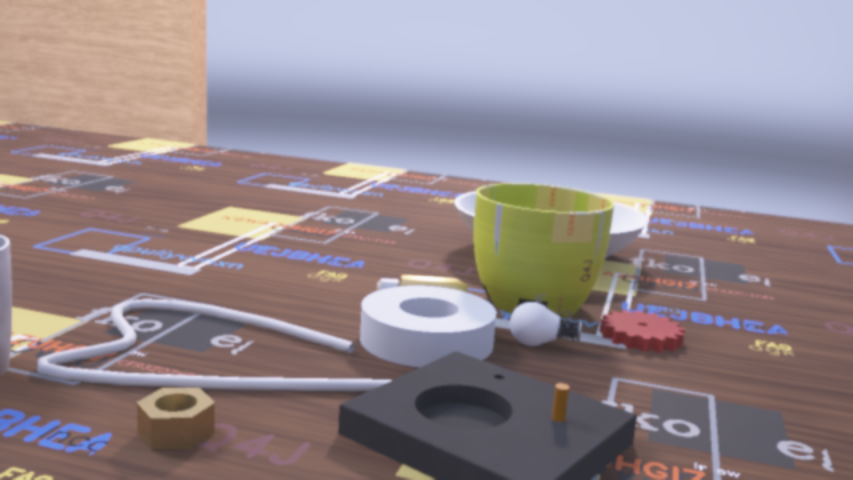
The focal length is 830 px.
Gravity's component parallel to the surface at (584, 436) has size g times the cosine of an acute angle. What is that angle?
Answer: 90 degrees.
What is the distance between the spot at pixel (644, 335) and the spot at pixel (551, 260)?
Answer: 6.5 cm.
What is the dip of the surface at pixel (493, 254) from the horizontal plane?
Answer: 82 degrees.
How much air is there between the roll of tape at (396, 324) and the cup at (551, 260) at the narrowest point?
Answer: 2.7 cm.
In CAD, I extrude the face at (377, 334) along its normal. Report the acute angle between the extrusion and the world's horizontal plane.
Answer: 0 degrees.
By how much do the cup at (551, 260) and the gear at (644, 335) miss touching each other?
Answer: 1.7 cm.
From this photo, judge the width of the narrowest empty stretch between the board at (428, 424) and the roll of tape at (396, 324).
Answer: 1.0 cm.
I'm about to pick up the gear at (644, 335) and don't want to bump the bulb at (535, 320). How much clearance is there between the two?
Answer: 2.3 cm.
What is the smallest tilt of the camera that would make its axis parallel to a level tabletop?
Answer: 15 degrees.
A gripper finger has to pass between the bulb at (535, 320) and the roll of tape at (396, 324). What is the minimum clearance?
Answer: 0.9 cm.
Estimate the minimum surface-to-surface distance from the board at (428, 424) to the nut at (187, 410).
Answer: 4.9 cm.
